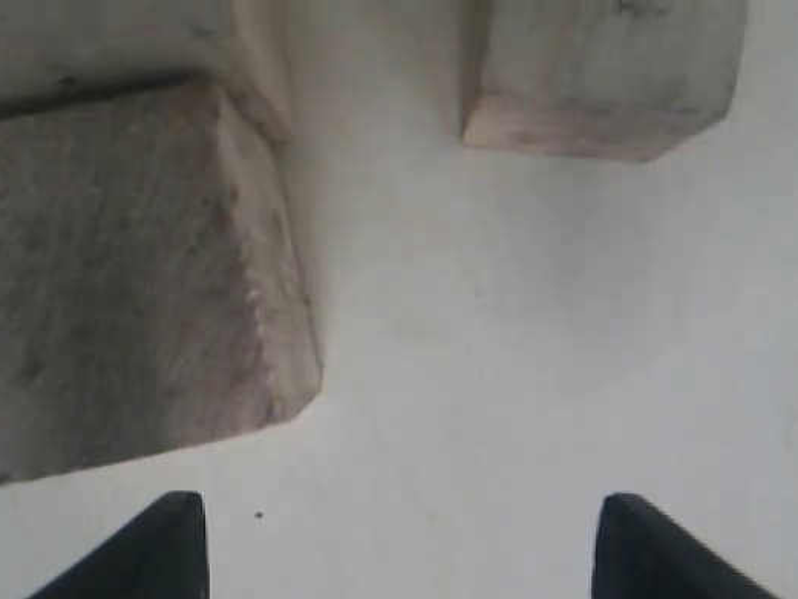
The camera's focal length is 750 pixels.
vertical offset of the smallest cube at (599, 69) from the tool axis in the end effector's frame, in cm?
7.0 cm up
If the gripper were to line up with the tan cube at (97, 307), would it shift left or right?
left
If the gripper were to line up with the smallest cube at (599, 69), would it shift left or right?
right
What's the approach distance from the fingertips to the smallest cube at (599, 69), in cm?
1.9 cm
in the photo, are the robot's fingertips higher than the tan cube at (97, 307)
no
